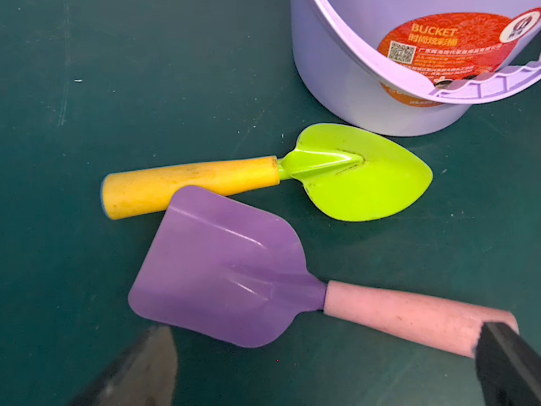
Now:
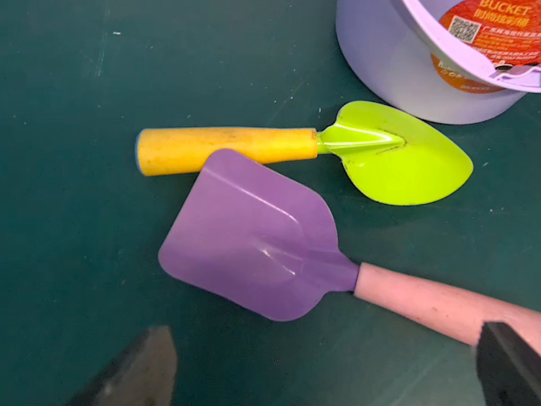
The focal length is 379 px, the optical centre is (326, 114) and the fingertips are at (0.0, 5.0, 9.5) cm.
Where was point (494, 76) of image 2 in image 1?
[434, 93]
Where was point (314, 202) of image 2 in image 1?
[279, 227]
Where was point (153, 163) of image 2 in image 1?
[119, 207]
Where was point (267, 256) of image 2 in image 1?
[237, 285]
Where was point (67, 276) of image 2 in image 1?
[40, 328]
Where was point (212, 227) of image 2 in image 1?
[181, 262]
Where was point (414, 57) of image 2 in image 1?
[363, 79]
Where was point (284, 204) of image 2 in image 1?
[250, 232]
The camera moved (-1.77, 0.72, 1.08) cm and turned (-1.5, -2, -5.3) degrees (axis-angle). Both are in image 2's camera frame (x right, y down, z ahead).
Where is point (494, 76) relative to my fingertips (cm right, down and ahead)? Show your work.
Same point in image 1: (434, 93)
Lens distortion: small
Without the rotation = (434, 93) rotated by (1.5, 2, 5.3) degrees = (451, 94)
Parallax in x = 451 - 494 = -43 px
Pixels from centre = 451 - 326 = 125 px
Depth = (focal length · move right - pixels from centre · move ahead) / parallax = (379 · (-1.77) - 125 · 1.08) / (-43) = (-670.83 - 135) / (-43) = -805.83 / (-43) = 18.7 cm
Right of the camera ≈ 8.3 cm
Down from the camera ≈ -1.7 cm
Offset = (right, down, depth) - fingertips = (8.3, -1.7, 18.7) - (0.0, 5.0, 9.5) = (8.3, -6.7, 9.2) cm
Between the fingers? no
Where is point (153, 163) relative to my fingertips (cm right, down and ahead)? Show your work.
Same point in image 1: (119, 207)
Lens distortion: small
Without the rotation = (119, 207) rotated by (1.5, 2, 5.3) degrees = (130, 177)
Parallax in x = 130 - 153 = -23 px
Pixels from centre = 130 - 326 = -196 px
Depth = (focal length · move right - pixels from centre · move ahead) / parallax = (379 · (-1.77) - (-196) · 1.08) / (-23) = (-670.83 - (-211.68)) / (-23) = -459.15 / (-23) = 20.0 cm
Right of the camera ≈ -9.1 cm
Down from the camera ≈ 2.4 cm
Offset = (right, down, depth) - fingertips = (-9.1, 2.4, 20.0) - (0.0, 5.0, 9.5) = (-9.1, -2.6, 10.5) cm
Between the fingers? no
